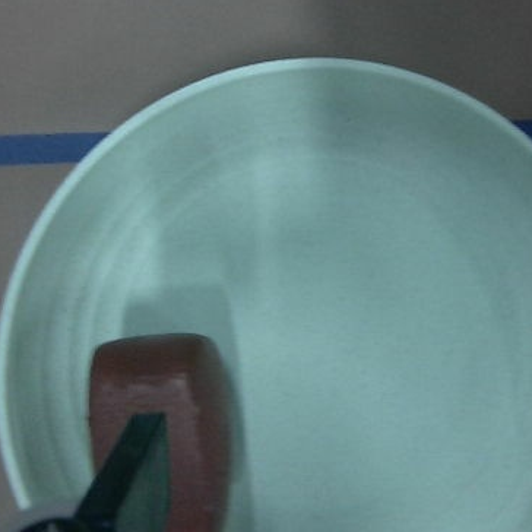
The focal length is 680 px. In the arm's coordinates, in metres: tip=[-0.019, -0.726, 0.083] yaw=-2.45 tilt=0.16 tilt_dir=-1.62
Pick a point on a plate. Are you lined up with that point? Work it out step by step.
Plate: pixel (395, 272)
Where the gripper would land: (331, 354)
Offset right in the image ≈ 0.022 m
Offset up in the image ≈ 0.027 m
Image right, in the arm's axes = (cos(yaw), sin(yaw)) = (cos(-2.45), sin(-2.45)) = (-0.770, -0.638)
Image up, in the arm's axes = (-sin(yaw), cos(yaw)) = (0.638, -0.770)
Move = offset right × image right + offset up × image up = 0.022 × (-0.770, -0.638) + 0.027 × (0.638, -0.770) = (0.000, -0.035) m
Goal = tip + move = (-0.019, -0.726) + (0.000, -0.035) = (-0.019, -0.761) m
Distance to move = √(0.000² + (-0.035)²) = 0.035 m
Lined up (within 0.02 m)? 0.035 ≥ 0.02, so no
